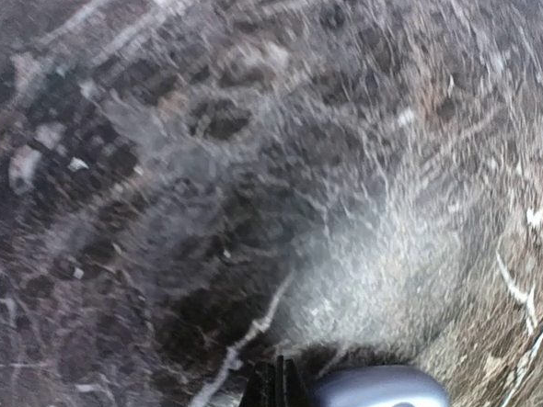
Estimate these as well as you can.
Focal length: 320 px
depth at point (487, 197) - 11.4 cm
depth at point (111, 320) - 9.1 cm
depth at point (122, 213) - 9.1 cm
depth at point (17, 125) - 8.3 cm
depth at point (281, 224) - 9.9 cm
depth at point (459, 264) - 11.3 cm
